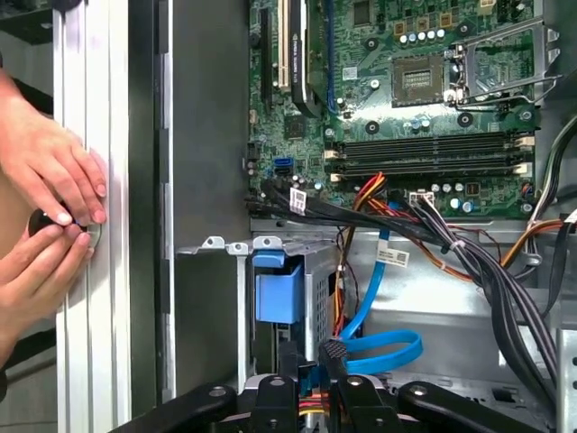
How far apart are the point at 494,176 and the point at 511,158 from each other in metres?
0.021

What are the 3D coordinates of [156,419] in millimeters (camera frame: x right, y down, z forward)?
(-34, 52, 93)

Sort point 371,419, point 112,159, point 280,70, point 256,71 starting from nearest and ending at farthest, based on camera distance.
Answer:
point 371,419 < point 280,70 < point 256,71 < point 112,159

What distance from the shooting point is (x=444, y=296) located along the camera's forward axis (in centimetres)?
31.2

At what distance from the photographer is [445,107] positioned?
0.296 m

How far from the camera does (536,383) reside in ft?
0.590

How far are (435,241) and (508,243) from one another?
3.23 inches

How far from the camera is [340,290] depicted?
27.3cm

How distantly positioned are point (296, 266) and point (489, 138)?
19.4 centimetres

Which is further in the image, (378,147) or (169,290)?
(378,147)

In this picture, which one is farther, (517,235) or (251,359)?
(517,235)

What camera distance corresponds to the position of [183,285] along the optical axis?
226mm

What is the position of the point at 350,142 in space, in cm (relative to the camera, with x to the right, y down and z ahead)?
(5.7, -6.9, 31.7)

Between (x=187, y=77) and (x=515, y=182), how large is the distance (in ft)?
0.845

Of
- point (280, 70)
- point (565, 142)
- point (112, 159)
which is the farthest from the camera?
point (112, 159)

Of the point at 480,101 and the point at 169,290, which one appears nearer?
the point at 169,290

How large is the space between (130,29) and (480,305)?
0.331 metres

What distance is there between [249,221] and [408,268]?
0.519 feet

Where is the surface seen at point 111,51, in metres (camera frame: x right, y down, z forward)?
(-0.216, -0.208, 0.437)

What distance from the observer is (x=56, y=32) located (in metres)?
0.468

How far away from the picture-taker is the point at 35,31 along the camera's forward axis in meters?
1.550

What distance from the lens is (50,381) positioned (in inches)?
60.39

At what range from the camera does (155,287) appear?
20.4 centimetres
